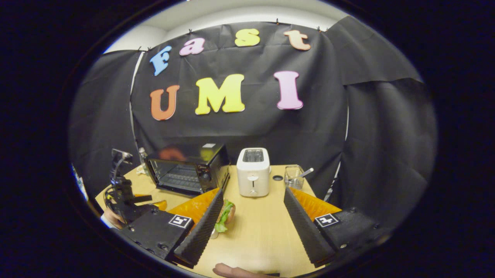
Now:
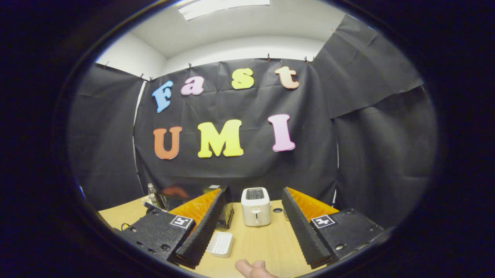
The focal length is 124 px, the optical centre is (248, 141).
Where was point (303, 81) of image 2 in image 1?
[315, 45]
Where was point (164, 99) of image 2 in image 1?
[162, 62]
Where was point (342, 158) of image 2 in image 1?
[351, 128]
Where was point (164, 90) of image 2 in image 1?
[162, 55]
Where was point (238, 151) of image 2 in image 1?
[239, 107]
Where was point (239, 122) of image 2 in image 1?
[241, 76]
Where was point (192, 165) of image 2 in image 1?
[188, 123]
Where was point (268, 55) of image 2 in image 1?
[277, 20]
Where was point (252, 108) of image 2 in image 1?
[256, 64]
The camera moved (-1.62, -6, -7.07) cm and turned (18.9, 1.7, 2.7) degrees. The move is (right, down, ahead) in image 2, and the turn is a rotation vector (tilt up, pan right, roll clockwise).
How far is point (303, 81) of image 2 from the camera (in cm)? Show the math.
In image 1: (315, 45)
Lens distortion: too large to triangulate
Estimated depth: about 88.0 cm
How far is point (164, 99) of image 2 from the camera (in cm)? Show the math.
In image 1: (162, 62)
Lens distortion: too large to triangulate
Estimated depth: about 90.6 cm
